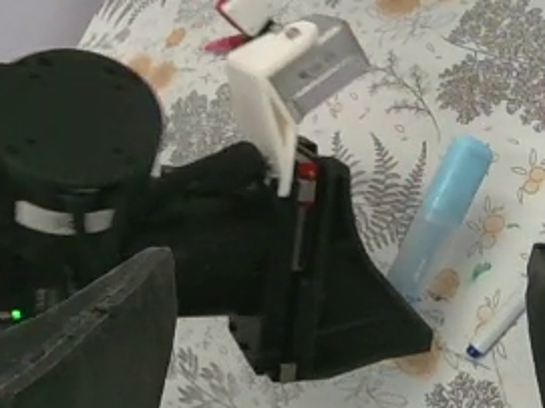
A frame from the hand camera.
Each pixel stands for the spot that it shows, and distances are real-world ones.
The distance separating point column 278, row 121 and point column 417, row 356 is roughly 7 in.
The range from the camera to point column 266, row 9 is 13 in.
Comparing point column 192, row 272 and point column 417, row 356, the more distant object is point column 417, row 356.
Relative to the camera, point column 33, row 334 sits at a depth of 4 in.
In the real scene, point column 266, row 9 and point column 200, row 17 are separated by 14 in, point to point.
